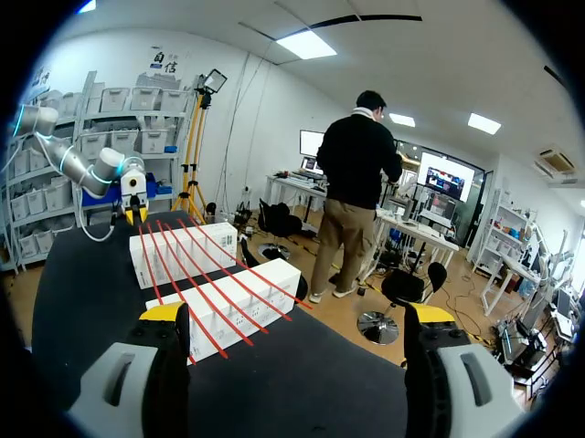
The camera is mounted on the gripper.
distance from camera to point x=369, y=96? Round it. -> 102 cm.
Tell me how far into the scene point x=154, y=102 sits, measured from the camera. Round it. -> 117 cm.
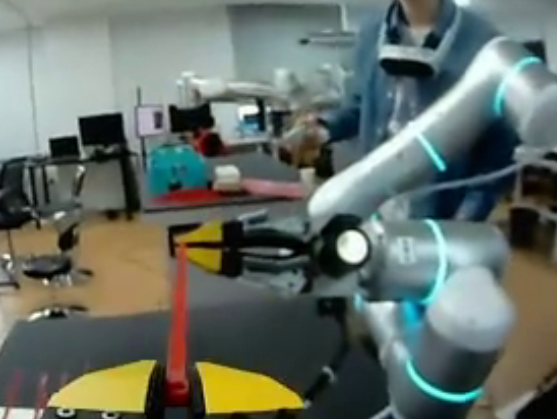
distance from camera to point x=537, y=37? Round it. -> 510 cm.
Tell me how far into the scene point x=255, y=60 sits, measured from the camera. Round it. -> 510 cm.
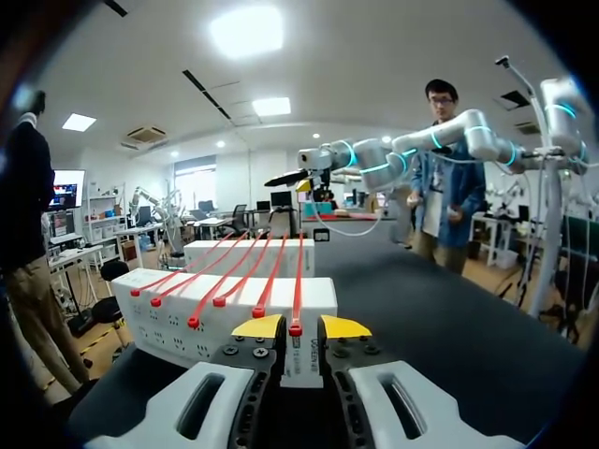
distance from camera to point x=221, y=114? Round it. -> 286 cm.
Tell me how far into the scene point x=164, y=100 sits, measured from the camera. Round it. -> 185 cm.
